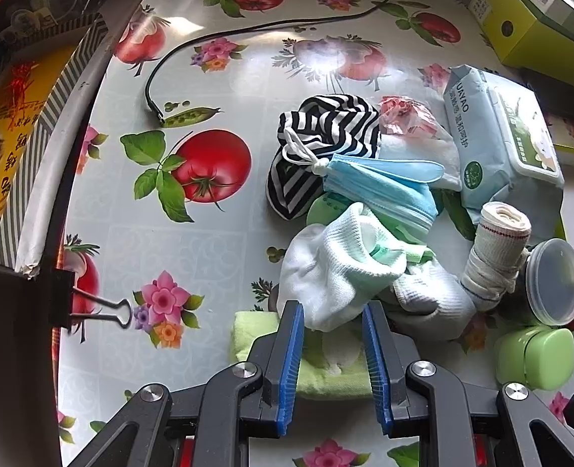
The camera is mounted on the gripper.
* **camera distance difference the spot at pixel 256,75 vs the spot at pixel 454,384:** 0.209m.
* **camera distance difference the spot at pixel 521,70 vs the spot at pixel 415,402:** 0.235m.
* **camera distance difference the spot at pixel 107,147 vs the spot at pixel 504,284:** 0.070m.
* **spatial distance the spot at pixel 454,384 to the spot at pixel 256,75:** 0.294m.
